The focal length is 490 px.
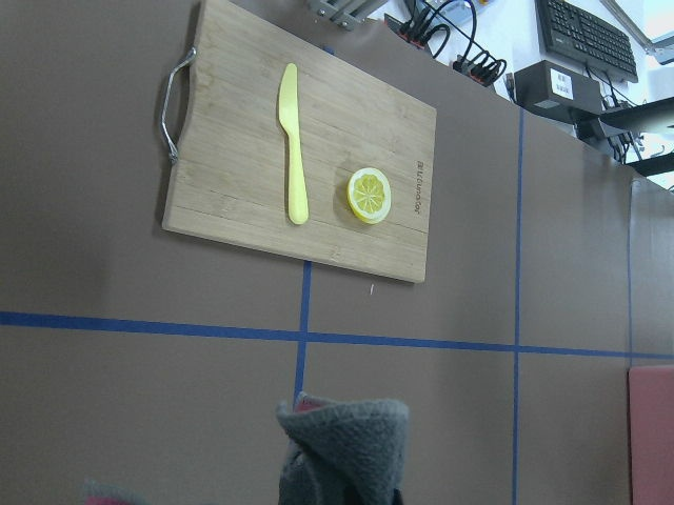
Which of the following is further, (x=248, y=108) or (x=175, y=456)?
(x=248, y=108)

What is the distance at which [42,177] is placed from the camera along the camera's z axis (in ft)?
1.276

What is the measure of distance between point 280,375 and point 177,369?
10.7 centimetres

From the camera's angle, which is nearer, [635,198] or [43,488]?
[43,488]

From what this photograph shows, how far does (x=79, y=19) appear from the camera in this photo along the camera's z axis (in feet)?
1.361

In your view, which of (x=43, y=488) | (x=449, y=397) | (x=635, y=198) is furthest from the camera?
(x=635, y=198)

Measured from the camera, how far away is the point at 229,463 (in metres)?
0.460

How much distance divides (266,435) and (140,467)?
0.397 feet

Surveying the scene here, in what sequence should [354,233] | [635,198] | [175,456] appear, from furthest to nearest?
[635,198] > [354,233] > [175,456]

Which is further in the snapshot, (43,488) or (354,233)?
(354,233)

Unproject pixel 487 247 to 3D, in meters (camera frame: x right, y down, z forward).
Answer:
(0.221, -0.011, 0.726)

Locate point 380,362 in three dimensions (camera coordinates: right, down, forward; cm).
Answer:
(5.1, 12.8, 58.3)

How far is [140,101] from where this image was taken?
1.442 ft

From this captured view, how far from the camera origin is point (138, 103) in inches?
17.27

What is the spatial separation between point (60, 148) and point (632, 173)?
1.093m

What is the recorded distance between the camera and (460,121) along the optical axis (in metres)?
0.714

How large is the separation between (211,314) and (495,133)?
21.05 inches

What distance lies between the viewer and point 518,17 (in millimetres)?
1024

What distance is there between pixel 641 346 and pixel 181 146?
1.001 meters

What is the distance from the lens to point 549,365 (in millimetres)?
799

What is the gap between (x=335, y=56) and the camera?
0.576 m

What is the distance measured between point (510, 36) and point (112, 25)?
82.8 centimetres

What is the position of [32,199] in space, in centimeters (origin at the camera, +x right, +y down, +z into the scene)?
(-24.0, -4.4, 38.3)
